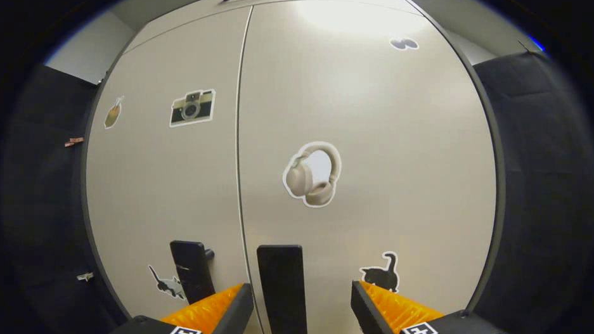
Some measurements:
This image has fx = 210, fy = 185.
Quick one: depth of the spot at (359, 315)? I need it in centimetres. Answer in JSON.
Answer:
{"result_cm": 9.1}
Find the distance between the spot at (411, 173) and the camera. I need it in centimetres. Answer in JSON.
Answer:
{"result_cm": 14.8}
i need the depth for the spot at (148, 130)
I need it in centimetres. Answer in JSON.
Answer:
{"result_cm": 17.0}
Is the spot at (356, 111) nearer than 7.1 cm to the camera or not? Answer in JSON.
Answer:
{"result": false}
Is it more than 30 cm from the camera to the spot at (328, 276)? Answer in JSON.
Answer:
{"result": false}
